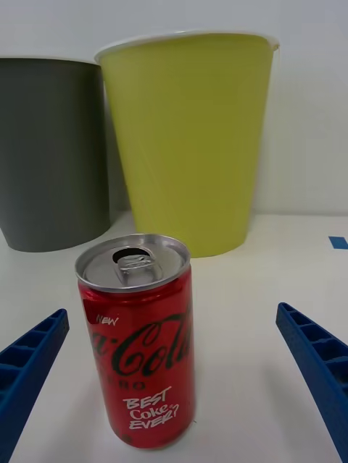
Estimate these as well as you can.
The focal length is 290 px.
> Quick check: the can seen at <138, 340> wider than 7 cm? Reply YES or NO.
NO
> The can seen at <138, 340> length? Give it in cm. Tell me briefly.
The estimate for the length of the can seen at <138, 340> is 11.1 cm.
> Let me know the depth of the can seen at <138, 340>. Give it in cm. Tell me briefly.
The can seen at <138, 340> is at a depth of 11.6 cm.
